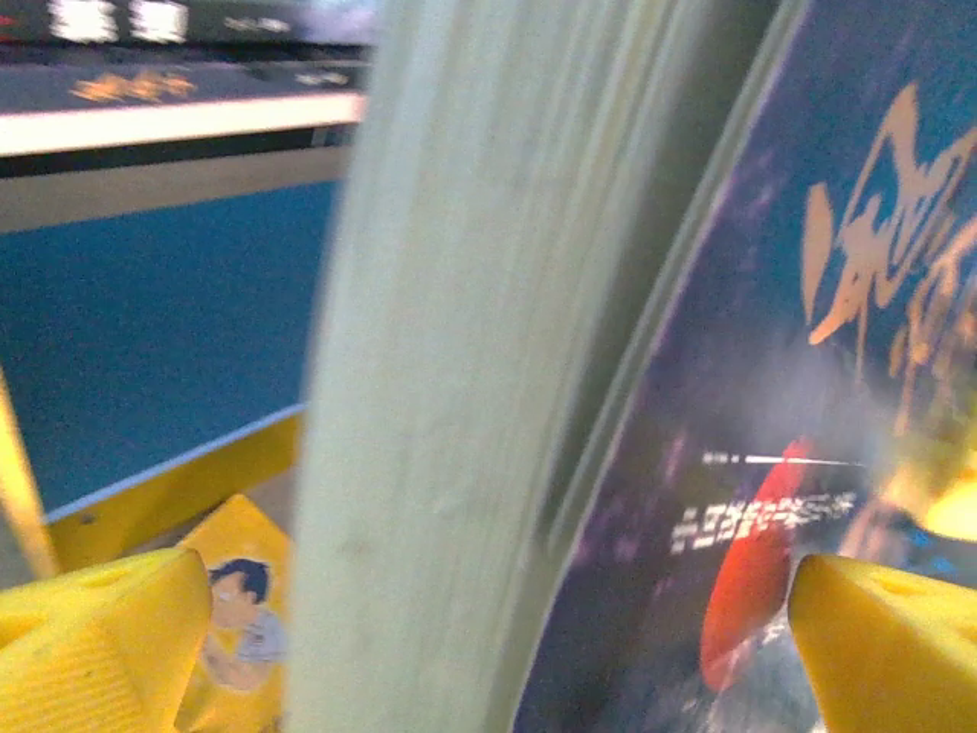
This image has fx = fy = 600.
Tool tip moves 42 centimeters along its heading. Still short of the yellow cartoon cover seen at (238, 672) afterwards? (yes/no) no
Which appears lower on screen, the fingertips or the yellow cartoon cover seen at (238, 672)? In the photo, the yellow cartoon cover seen at (238, 672) appears lower than the fingertips.
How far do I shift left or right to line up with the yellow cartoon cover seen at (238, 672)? 7.4 inches left to line up with the yellow cartoon cover seen at (238, 672).
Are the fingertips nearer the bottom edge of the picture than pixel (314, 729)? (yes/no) No.
